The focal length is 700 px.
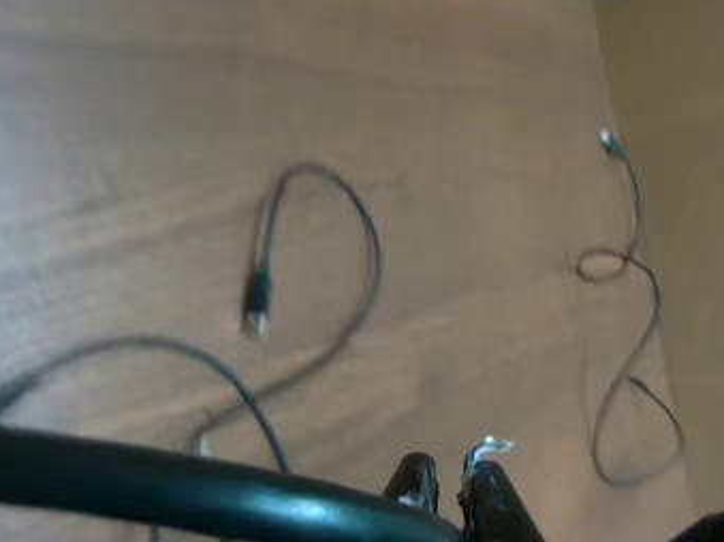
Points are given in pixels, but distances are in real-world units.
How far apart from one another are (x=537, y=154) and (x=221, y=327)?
1.516ft

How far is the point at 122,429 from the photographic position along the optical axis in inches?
15.97

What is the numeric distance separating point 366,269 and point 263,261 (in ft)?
0.321

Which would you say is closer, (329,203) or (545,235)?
(329,203)

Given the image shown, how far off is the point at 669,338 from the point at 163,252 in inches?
30.47

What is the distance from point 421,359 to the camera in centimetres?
58.9

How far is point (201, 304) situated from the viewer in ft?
1.477

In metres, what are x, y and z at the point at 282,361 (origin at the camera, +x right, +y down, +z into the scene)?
(-0.051, 0.061, 0.486)

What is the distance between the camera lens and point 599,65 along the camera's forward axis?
93.7 centimetres

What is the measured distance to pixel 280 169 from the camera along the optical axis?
509 mm

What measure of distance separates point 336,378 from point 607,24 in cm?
71.1

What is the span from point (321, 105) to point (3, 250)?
25.4 centimetres

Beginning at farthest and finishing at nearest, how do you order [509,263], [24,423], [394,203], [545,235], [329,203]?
[545,235], [509,263], [394,203], [329,203], [24,423]

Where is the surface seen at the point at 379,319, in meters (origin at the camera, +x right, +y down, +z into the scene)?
(0.015, 0.038, 0.557)

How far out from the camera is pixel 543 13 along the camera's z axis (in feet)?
2.751

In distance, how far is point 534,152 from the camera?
771 mm

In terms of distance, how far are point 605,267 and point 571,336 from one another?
0.460ft

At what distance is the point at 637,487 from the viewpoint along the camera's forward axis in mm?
844

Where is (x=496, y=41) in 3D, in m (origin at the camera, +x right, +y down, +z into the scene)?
(0.149, -0.254, 0.747)

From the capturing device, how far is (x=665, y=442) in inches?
36.28

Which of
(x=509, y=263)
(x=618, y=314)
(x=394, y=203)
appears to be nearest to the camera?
(x=394, y=203)

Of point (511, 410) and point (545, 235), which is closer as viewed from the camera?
point (511, 410)

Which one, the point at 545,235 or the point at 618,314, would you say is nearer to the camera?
the point at 545,235
